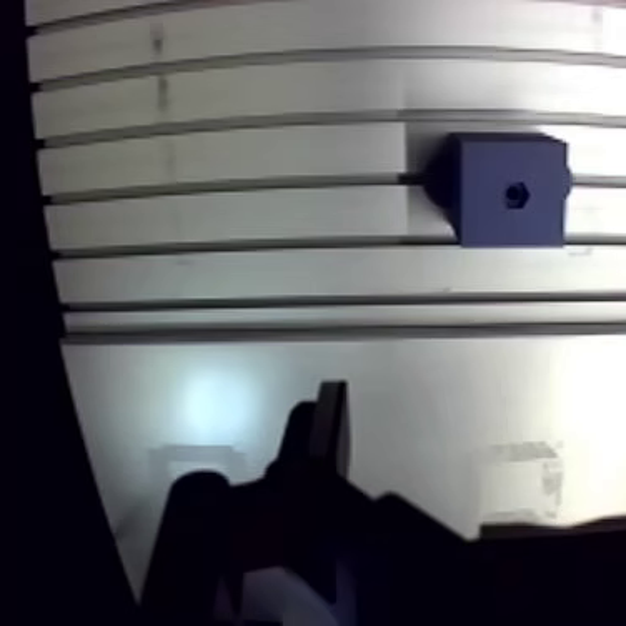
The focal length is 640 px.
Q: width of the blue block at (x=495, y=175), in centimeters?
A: I'd put it at 7.8 cm.
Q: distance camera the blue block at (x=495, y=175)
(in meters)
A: The blue block at (x=495, y=175) sits about 0.422 m away.
